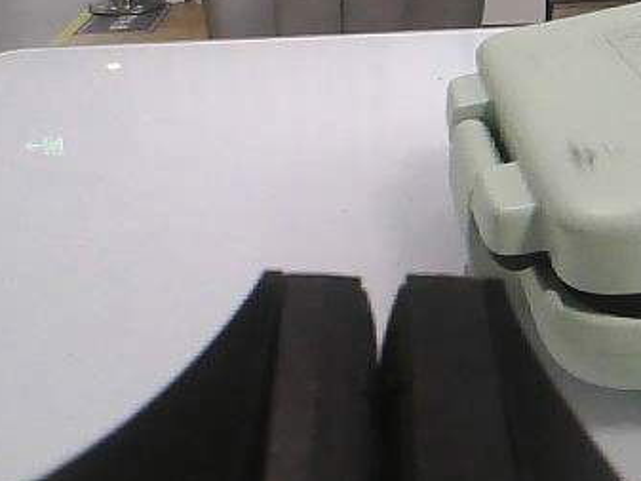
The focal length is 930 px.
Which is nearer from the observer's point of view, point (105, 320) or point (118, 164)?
point (105, 320)

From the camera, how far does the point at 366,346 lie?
0.336ft

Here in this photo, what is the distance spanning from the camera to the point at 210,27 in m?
1.540

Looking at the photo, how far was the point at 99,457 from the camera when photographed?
0.078 m

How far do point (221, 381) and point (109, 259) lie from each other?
464 millimetres

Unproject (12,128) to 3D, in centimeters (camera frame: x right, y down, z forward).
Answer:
(-23.7, -8.8, 73.6)

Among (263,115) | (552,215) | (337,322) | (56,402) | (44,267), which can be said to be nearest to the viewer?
(337,322)

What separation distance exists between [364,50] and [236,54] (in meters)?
0.121

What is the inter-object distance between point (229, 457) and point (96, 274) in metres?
0.465

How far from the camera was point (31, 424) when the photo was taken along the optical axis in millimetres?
422

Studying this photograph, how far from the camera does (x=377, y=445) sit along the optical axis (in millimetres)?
87

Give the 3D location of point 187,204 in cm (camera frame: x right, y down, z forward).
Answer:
(-8.4, -2.3, 59.9)

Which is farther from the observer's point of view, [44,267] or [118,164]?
[118,164]

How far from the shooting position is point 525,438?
0.086 metres

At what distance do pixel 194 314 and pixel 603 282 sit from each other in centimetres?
22.1

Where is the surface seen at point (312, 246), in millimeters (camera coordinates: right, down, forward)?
(-4, 3, 542)

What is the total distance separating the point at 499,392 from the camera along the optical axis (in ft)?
0.303

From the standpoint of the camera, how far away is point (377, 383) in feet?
0.324

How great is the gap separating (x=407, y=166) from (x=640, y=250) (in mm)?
302

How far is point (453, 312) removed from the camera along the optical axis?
0.109m

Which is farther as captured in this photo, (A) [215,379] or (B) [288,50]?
(B) [288,50]

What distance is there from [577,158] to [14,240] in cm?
34.6

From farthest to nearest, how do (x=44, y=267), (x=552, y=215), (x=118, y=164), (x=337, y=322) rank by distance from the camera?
(x=118, y=164), (x=44, y=267), (x=552, y=215), (x=337, y=322)
